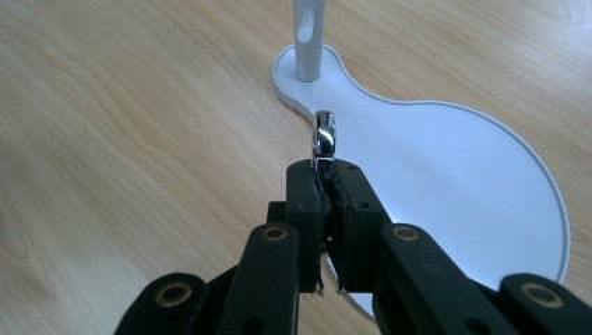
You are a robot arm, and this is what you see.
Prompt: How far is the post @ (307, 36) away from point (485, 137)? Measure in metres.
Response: About 0.153 m

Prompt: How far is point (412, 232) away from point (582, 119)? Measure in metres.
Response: About 0.264 m

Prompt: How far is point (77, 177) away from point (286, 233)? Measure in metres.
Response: About 0.244 m

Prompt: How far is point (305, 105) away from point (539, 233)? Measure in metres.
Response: About 0.186 m

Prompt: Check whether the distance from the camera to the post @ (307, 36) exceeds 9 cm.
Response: Yes

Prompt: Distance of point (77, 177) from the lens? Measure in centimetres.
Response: About 24.3 cm

